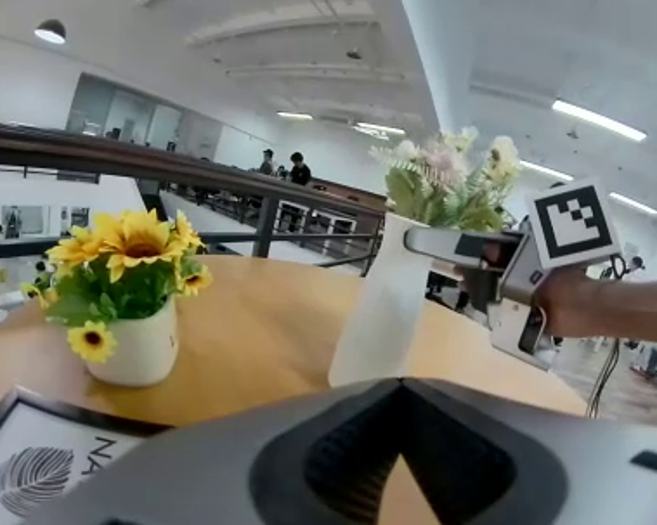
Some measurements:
Can you tell how far the vase located at [373, 324] is from the camera (meters)? No need to be exact. Digits only.
Answer: 0.3
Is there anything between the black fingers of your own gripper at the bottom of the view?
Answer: No, nothing
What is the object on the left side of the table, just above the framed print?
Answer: It is a white pot of artificial-looking yellow sunflowers with green leaves.
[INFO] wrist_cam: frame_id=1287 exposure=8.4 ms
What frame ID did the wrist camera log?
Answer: 1287
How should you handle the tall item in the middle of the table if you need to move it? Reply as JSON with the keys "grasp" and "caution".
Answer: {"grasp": "Hold the white body firmly below the flowers and keep it upright", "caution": "Move slowly so it does not tip, and wait until the other gripper is clear of it"}
